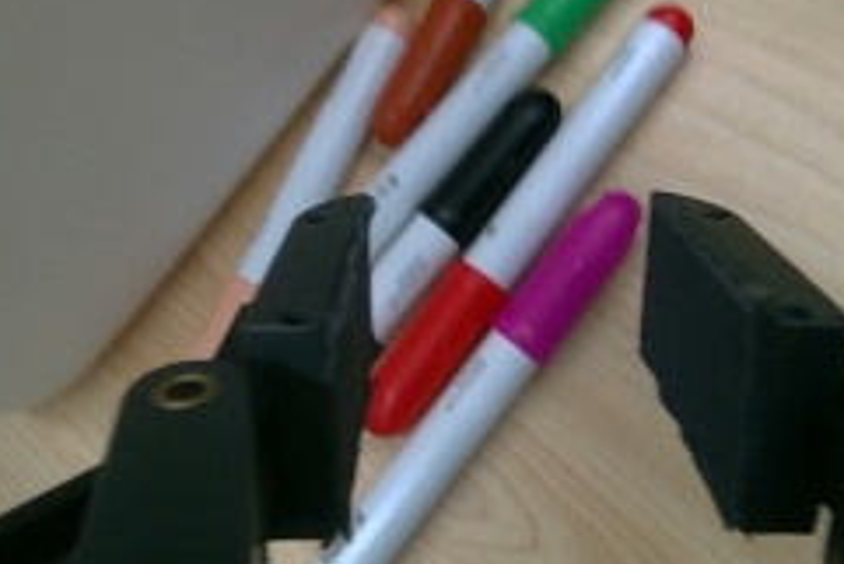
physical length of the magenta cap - 4.5 cm.
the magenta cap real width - 1.5 cm.
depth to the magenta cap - 18.4 cm.
